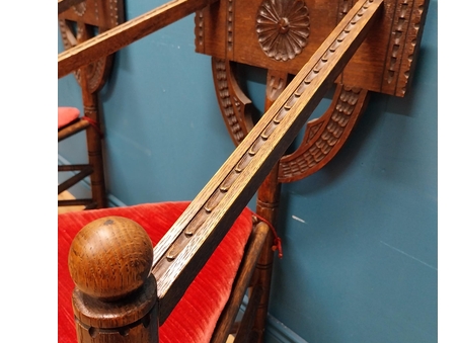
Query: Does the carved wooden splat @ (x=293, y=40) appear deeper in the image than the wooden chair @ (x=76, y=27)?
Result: No.
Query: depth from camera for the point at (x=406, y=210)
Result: ~1036 millimetres.
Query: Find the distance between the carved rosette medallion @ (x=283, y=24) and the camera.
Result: ~1049 millimetres.
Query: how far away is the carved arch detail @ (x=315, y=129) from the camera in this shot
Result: ~1072 millimetres.
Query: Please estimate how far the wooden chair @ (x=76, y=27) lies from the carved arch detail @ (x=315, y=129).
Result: ~896 millimetres.
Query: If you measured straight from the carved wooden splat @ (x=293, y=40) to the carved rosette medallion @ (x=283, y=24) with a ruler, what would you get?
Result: ~31 millimetres.
